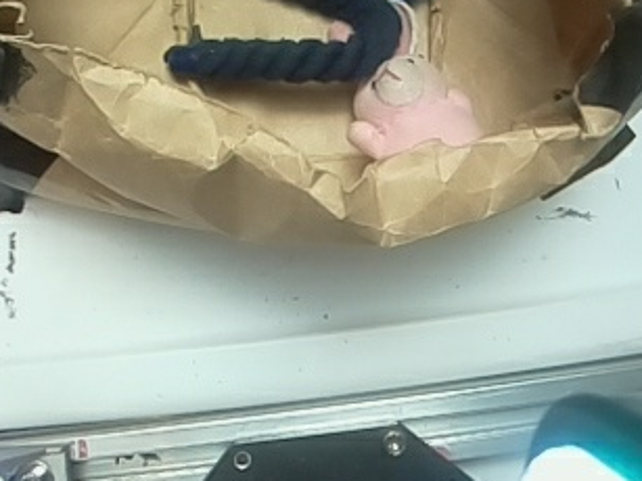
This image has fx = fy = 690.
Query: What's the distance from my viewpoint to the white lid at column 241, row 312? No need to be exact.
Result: roughly 11 inches
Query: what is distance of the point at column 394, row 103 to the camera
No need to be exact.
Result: roughly 10 inches
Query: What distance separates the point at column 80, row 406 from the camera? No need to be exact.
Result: roughly 11 inches
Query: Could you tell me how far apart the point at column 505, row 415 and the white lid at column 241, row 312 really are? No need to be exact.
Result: roughly 5 inches
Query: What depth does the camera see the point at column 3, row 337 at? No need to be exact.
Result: roughly 11 inches
